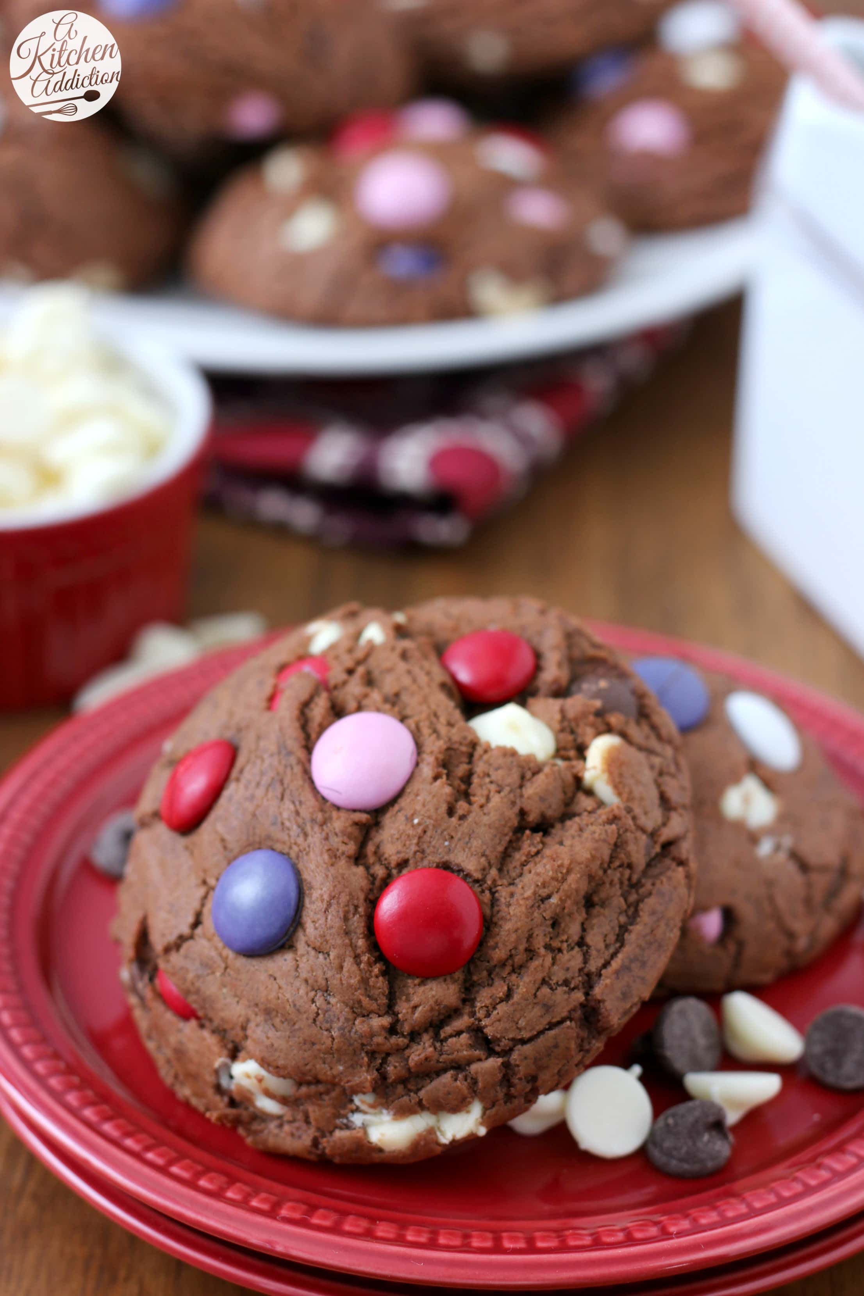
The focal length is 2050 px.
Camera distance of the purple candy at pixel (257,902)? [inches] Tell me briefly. Somewhere near 9 in.
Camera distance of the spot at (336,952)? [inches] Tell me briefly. Somewhere near 9 in.
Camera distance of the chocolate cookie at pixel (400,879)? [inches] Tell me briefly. Somewhere near 9 in.
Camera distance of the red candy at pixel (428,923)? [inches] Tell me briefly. Somewhere near 9 in.
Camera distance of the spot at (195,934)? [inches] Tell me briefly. Somewhere near 10 in.
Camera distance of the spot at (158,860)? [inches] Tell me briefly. Somewhere near 10 in.
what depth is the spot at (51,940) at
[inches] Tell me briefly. It's roughly 11 in from the lens.
